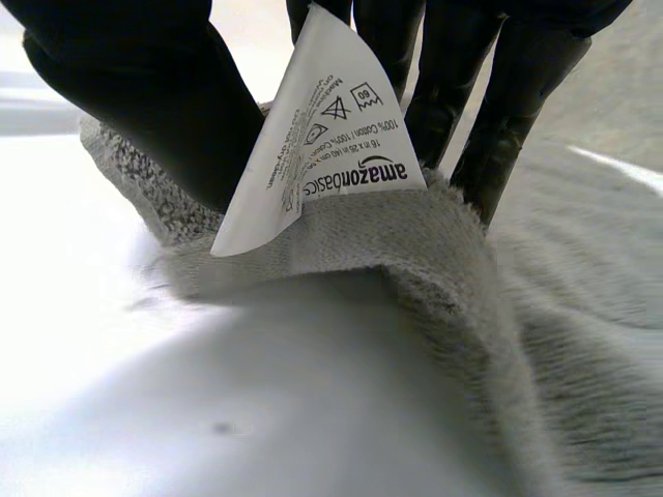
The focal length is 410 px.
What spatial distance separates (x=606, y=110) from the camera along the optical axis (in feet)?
1.95

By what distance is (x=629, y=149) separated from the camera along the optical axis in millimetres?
582

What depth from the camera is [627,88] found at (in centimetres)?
57.1

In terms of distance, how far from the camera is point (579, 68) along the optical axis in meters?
0.61

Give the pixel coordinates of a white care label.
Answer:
(322,136)

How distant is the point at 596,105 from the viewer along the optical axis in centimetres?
60.3

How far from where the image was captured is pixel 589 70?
0.60 m

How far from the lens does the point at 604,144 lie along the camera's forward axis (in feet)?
1.98

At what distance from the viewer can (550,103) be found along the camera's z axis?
64.8 cm
